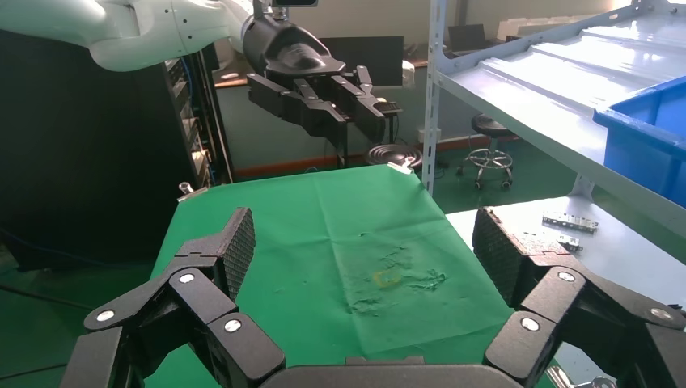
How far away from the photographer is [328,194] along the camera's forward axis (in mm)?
823

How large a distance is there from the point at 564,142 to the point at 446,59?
345 mm

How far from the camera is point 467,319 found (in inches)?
20.50

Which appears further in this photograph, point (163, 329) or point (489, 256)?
point (489, 256)

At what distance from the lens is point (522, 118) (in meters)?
0.47

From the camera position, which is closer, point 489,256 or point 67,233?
point 489,256

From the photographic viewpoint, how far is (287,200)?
81.1 cm

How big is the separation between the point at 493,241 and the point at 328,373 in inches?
3.71

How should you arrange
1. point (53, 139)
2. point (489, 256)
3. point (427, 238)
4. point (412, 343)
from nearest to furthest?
point (489, 256) < point (412, 343) < point (427, 238) < point (53, 139)

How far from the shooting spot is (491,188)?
2287mm

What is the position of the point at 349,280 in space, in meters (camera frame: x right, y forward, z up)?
(0.006, 0.597, -0.139)

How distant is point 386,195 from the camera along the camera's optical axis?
80.8 cm

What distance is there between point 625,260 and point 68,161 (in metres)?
2.06

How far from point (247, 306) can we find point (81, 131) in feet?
4.84

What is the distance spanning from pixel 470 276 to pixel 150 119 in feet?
5.00

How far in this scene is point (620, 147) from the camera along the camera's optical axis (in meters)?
0.32

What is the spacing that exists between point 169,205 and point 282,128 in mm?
924

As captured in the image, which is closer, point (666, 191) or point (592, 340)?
point (592, 340)

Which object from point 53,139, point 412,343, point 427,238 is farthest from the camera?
point 53,139

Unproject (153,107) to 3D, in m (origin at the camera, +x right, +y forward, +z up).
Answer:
(-0.840, 1.534, 0.394)

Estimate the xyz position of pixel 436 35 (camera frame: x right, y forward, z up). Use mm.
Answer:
(169, 652, 301)

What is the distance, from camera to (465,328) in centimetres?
50.9

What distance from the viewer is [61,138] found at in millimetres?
1537
